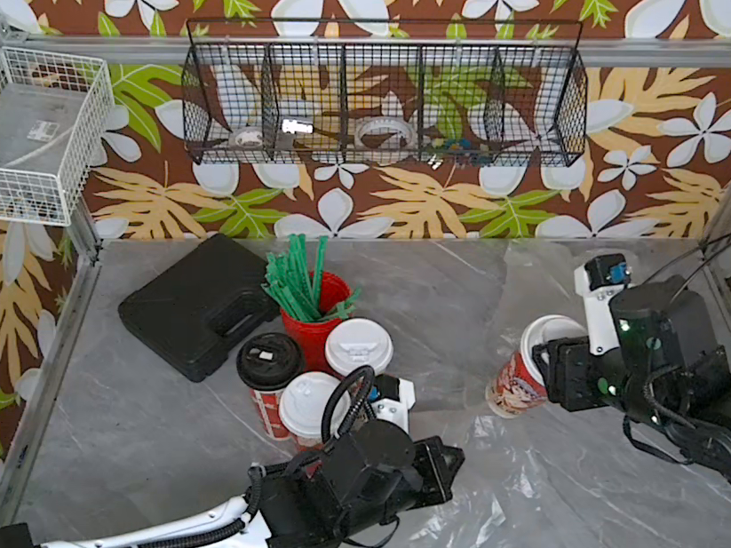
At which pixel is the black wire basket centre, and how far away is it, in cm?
(299, 91), 101.1 cm
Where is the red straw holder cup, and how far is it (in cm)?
(306, 339), 87.8 cm
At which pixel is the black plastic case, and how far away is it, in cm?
(201, 305), 107.3 cm
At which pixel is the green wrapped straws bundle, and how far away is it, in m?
(295, 275), 0.962 m
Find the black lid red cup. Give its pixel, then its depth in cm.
(267, 360), 84.9 cm
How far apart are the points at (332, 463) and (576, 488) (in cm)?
49.3
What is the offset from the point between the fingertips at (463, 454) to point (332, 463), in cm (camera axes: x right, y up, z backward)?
-14.4, 3.2, 18.0
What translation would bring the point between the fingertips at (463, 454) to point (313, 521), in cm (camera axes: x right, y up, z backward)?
-16.1, -2.2, 17.5
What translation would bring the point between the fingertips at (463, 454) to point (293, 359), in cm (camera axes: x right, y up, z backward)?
-20.9, 10.5, -8.5
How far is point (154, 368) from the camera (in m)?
1.055
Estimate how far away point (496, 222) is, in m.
1.243
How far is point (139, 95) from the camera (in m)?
1.024
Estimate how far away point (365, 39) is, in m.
0.950
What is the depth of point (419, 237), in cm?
127.2
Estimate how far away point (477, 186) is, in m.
1.176
